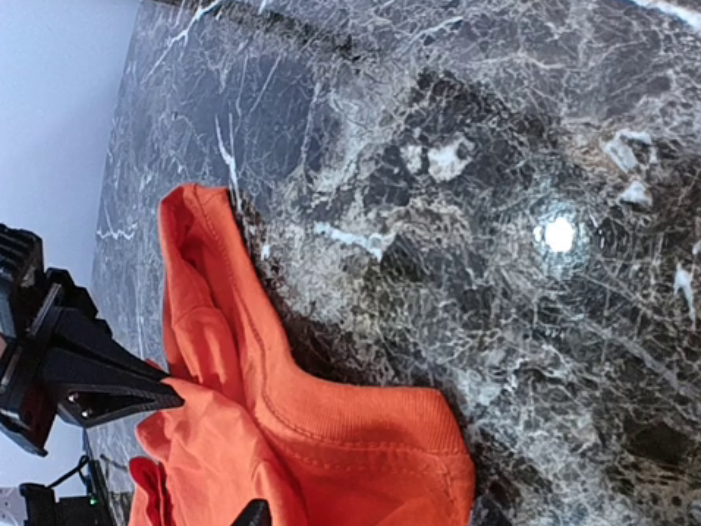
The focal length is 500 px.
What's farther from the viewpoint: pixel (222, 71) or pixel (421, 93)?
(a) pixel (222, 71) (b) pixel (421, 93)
a
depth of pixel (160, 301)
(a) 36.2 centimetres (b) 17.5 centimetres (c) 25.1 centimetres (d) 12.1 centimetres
a
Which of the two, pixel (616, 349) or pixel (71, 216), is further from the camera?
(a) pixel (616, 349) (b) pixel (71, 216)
b
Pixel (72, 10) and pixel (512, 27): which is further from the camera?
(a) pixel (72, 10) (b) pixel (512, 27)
a
